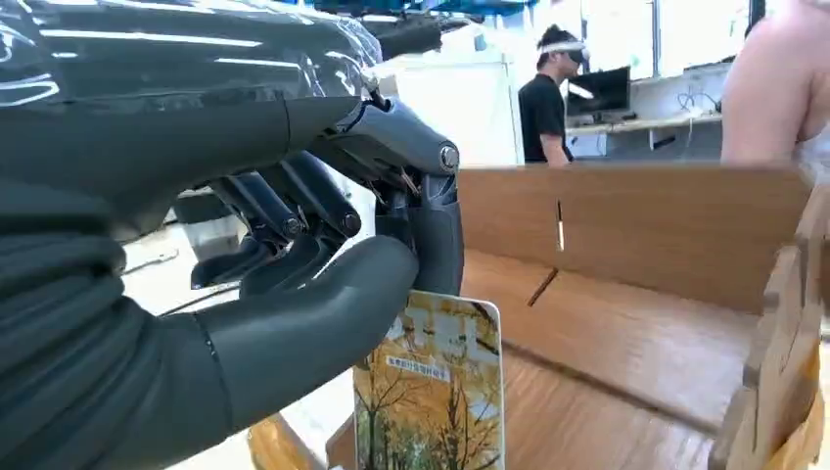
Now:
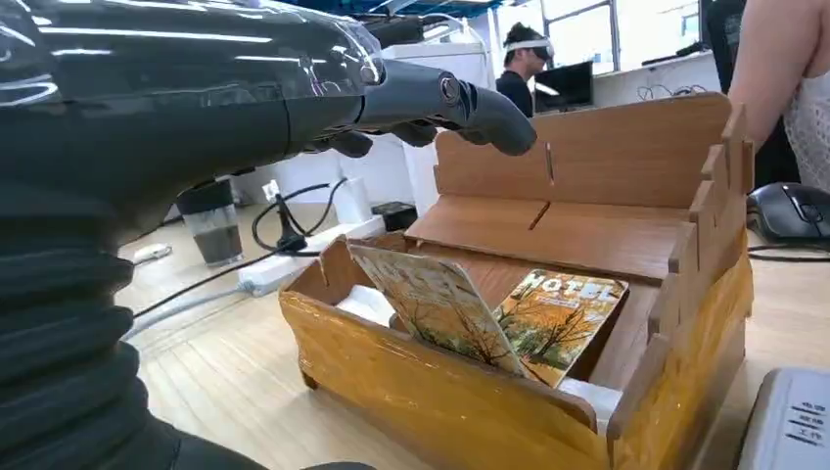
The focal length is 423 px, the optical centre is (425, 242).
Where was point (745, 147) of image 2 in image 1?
[825, 245]
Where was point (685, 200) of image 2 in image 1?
[732, 298]
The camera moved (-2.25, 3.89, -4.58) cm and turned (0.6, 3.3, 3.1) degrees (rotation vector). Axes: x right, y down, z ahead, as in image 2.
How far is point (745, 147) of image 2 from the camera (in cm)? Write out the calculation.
Same point in image 1: (825, 245)
Lens distortion: small
Corrected for the turn = (825, 245) rotated by (-0.6, -3.3, -3.1) degrees = (781, 229)
Disparity in y = 229 − 147 = 82 px
Pixels from centre = 229 − 242 = -13 px
Depth = (focal length × move down − pixels from centre × move ahead) / disparity = (423 × 3.89 − (-13) × (-4.58)) / 82 = (1645.47 − 59.54) / 82 = 1585.93 / 82 = 19.3 cm
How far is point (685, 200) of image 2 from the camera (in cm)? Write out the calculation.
Same point in image 1: (732, 298)
Lens distortion: small
Corrected for the turn = (732, 298) rotated by (-0.6, -3.3, -3.1) degrees = (699, 285)
Disparity in y = 285 − 200 = 85 px
Pixels from centre = 285 − 242 = 43 px
Depth = (focal length × move down − pixels from centre × move ahead) / disparity = (423 × 3.89 − 43 × (-4.58)) / 85 = (1645.47 − (-196.94)) / 85 = 1842.41 / 85 = 21.7 cm
